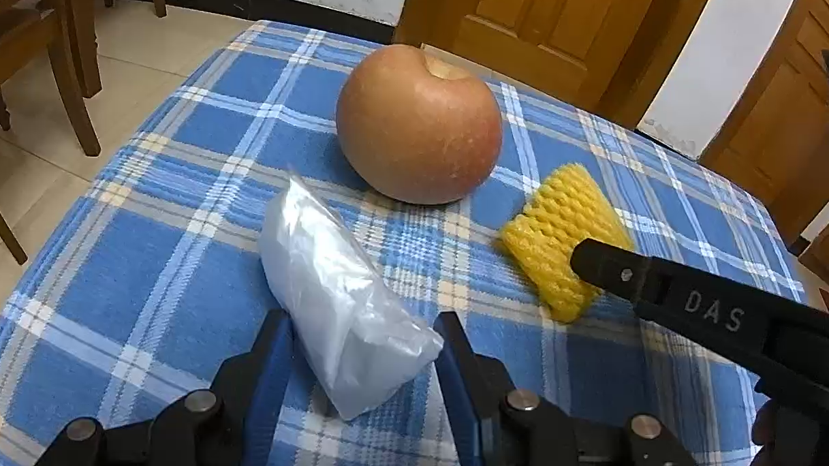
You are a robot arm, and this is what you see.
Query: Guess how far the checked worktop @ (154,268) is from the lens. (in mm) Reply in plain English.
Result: The checked worktop @ (154,268) appears at a camera distance of 145 millimeters.
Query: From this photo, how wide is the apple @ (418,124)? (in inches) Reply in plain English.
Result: The width across the apple @ (418,124) works out to 2.9 inches.
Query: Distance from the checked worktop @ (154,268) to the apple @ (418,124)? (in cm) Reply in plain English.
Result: From the apple @ (418,124) to the checked worktop @ (154,268) it is 11.5 centimeters.
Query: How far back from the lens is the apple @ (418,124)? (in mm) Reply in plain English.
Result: The z-distance from the camera to the apple @ (418,124) is 156 millimeters.
